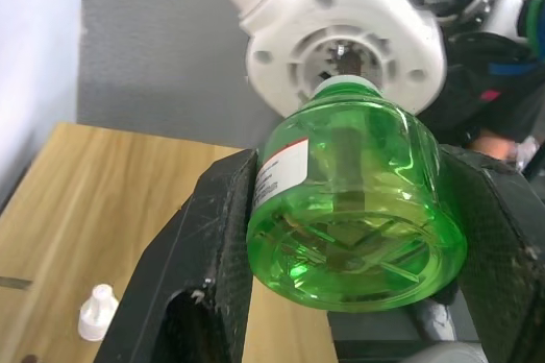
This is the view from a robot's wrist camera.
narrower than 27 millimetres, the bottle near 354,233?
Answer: nope
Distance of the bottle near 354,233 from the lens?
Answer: The depth is 7.2 centimetres.
